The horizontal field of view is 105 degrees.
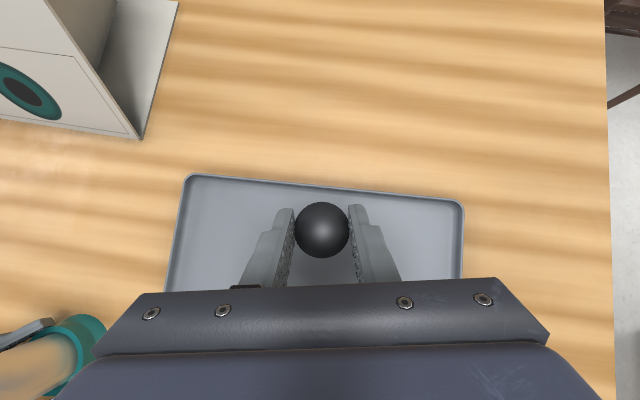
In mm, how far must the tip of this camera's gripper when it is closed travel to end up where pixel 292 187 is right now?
124

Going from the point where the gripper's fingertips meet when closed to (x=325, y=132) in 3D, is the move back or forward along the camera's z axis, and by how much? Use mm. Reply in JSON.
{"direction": "forward", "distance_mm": 129}

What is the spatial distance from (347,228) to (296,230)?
0.032 metres

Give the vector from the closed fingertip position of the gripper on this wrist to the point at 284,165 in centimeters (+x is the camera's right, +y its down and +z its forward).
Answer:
(-4.3, -5.4, 12.6)

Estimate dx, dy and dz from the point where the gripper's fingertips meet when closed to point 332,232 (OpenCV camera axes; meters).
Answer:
(0.007, 0.007, -0.012)

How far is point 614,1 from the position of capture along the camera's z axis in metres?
0.638

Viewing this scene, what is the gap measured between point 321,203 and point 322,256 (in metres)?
0.033

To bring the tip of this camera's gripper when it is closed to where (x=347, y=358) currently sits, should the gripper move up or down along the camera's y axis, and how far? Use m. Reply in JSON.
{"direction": "down", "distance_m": 0.022}

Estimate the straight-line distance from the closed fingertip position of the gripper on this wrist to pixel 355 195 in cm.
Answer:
12.0

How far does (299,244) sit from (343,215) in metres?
0.033

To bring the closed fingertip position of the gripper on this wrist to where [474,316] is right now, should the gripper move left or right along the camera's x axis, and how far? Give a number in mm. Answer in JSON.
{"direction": "right", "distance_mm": 38}

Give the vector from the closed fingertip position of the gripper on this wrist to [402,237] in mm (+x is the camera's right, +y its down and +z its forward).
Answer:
(89, 28, 105)

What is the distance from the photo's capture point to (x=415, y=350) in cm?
5.4

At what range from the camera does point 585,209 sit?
267 mm

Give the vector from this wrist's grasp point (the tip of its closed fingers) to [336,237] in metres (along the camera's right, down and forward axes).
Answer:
(0.009, 0.010, -0.012)

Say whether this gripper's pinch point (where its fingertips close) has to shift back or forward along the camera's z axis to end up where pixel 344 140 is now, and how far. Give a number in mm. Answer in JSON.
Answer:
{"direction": "forward", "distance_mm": 126}

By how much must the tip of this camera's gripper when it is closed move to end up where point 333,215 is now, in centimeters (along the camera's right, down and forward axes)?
(0.7, -0.3, -1.0)

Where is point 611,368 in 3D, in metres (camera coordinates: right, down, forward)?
(0.294, 0.170, 0.246)

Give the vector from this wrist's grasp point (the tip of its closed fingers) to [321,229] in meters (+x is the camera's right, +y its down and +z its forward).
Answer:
(0.000, 0.005, -0.011)

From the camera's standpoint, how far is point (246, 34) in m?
0.314
